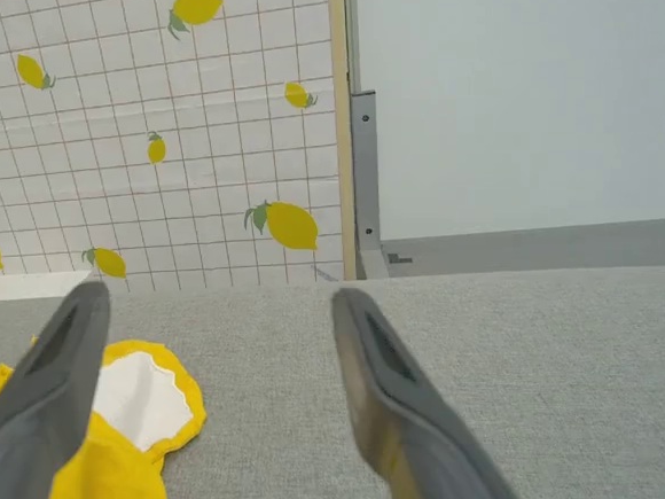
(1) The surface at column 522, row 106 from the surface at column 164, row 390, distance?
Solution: 938 mm
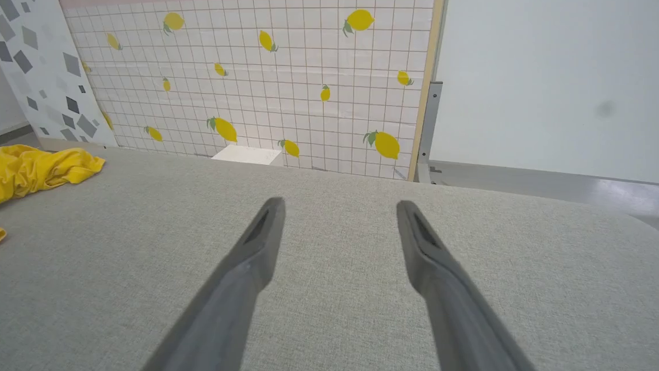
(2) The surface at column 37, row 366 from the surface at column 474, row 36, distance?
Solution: 1122 mm
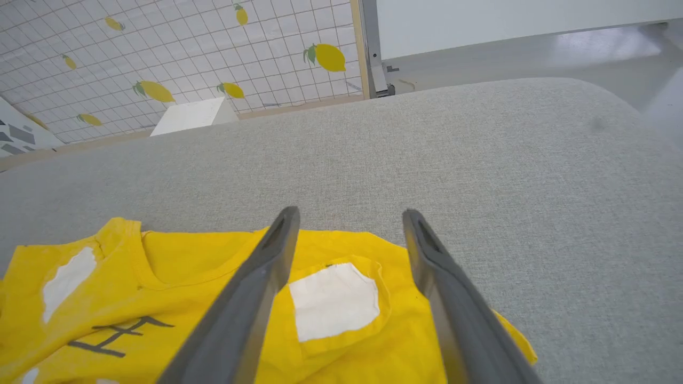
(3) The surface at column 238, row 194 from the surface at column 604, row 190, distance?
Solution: 339 mm
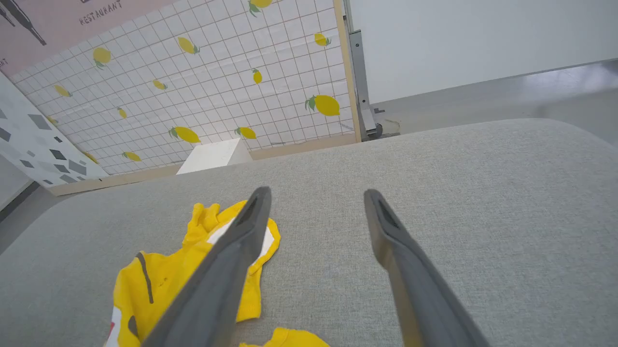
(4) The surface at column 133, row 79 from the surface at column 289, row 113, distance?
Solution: 565 mm
